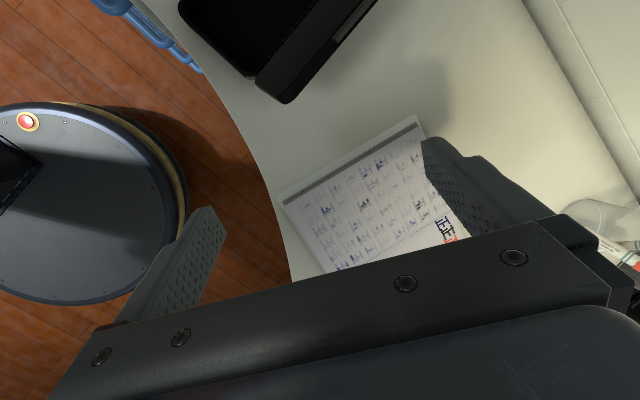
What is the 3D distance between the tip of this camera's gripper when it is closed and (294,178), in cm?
23.9

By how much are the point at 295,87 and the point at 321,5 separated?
110 mm

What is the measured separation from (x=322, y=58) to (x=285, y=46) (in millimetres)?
79

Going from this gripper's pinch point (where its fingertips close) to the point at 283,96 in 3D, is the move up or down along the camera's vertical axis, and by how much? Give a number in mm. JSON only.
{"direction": "up", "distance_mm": 79}

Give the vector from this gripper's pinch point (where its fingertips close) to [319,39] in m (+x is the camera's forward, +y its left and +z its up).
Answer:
(0.091, -0.002, 0.128)

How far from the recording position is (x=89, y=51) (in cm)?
93.2

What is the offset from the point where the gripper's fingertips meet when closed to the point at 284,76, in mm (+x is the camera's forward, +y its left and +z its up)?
(101, 28, 101)

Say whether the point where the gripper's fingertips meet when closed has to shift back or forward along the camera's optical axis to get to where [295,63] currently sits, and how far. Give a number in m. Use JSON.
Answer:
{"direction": "forward", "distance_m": 0.099}

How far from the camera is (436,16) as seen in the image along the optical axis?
0.368 metres

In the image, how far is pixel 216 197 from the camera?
112.2 cm

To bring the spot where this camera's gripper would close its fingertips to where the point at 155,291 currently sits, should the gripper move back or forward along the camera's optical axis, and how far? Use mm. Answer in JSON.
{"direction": "back", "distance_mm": 48}

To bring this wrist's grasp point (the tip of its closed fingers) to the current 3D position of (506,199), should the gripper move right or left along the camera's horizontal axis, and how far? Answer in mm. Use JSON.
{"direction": "right", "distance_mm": 58}

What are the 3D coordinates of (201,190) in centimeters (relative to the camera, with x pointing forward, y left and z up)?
(110.6, 43.8, 3.5)

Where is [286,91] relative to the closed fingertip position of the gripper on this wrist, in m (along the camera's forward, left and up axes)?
(0.084, 0.025, 0.082)

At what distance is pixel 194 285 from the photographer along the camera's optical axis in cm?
12.6

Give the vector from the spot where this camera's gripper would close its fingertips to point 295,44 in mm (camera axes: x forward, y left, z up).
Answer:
(124, 21, 141)

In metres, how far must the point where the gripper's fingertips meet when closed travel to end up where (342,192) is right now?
0.248

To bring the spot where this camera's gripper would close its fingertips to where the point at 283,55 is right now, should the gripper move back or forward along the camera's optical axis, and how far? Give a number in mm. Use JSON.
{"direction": "forward", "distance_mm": 131}

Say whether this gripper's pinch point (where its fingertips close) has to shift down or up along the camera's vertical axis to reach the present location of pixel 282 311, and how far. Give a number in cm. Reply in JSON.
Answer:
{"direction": "down", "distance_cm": 2.9}

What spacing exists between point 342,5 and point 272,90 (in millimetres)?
92
